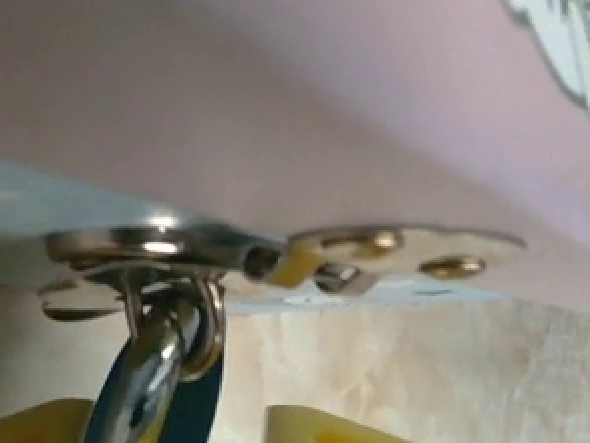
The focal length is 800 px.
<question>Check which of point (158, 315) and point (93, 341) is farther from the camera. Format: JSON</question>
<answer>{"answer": "point (93, 341)"}</answer>
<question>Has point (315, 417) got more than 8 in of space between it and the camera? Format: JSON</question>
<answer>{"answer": false}</answer>
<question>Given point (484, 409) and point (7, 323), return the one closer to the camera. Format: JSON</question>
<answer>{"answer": "point (7, 323)"}</answer>
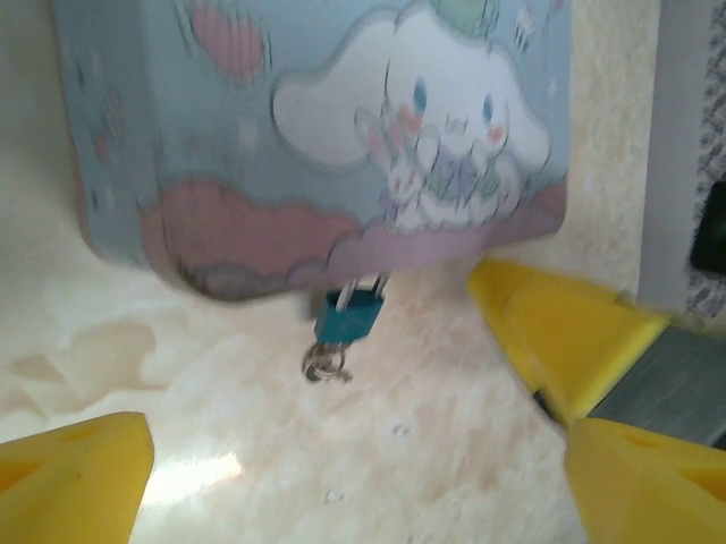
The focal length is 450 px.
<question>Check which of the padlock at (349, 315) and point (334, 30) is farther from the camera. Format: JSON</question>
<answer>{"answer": "padlock at (349, 315)"}</answer>
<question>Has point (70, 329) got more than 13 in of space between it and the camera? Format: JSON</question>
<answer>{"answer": false}</answer>
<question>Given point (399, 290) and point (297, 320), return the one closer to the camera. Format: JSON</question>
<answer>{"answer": "point (297, 320)"}</answer>
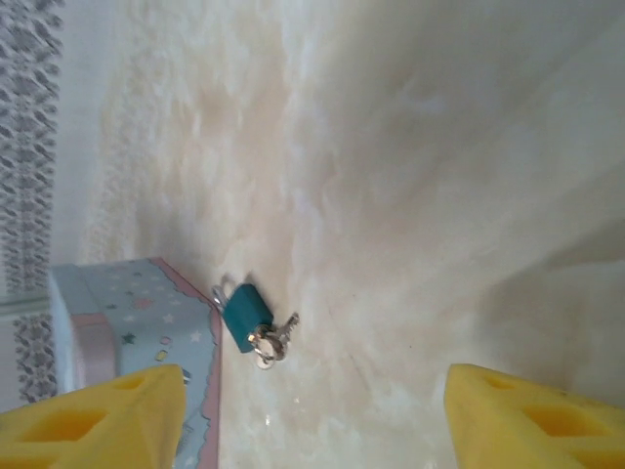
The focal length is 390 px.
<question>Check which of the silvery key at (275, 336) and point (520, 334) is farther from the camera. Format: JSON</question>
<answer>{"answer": "silvery key at (275, 336)"}</answer>
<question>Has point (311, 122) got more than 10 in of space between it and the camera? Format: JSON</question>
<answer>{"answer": false}</answer>
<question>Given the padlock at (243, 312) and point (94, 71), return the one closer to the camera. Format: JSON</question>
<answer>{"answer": "padlock at (243, 312)"}</answer>
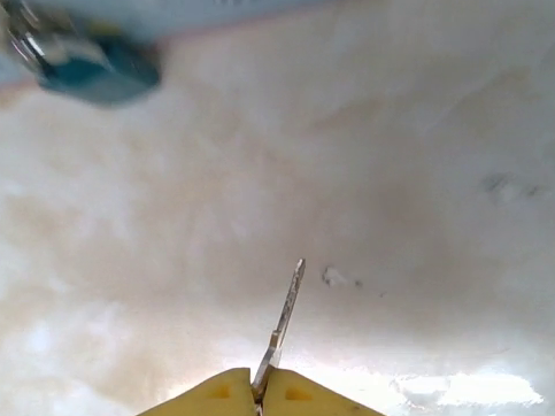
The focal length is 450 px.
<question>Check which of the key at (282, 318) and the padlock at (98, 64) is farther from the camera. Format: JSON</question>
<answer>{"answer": "key"}</answer>
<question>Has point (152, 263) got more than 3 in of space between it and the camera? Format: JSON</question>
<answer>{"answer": true}</answer>
